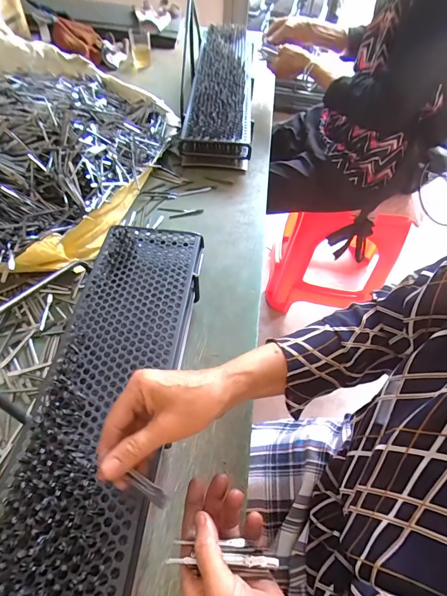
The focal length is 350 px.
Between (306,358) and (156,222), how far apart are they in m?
0.434

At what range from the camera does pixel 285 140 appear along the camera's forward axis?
1.039 meters

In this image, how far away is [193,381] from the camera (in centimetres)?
30.4

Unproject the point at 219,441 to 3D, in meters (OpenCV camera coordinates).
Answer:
(-0.004, 0.177, 0.433)

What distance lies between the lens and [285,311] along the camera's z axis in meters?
1.299

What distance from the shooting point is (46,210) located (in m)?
0.578

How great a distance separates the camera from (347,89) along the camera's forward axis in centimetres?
79.4

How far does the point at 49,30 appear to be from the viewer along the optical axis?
42.74 inches

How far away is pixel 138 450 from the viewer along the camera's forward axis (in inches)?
11.04

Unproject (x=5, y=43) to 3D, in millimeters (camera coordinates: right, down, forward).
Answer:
(-559, -653, 898)

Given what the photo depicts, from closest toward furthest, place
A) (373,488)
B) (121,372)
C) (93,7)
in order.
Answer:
(373,488)
(121,372)
(93,7)

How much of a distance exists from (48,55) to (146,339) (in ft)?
3.135

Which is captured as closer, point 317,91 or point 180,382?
point 180,382

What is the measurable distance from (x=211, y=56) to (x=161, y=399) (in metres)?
0.980

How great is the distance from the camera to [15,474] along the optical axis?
1.113 ft

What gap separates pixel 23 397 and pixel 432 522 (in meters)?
0.459

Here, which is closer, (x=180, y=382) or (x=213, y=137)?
(x=180, y=382)

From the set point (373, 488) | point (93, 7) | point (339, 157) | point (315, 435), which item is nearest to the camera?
point (373, 488)

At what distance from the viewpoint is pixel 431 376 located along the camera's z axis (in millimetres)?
276

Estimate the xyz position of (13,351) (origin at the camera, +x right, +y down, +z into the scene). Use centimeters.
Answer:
(-29.6, 7.6, 49.4)

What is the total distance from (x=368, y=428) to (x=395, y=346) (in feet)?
0.284

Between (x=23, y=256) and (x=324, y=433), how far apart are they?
0.496m

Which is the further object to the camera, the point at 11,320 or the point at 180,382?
the point at 11,320
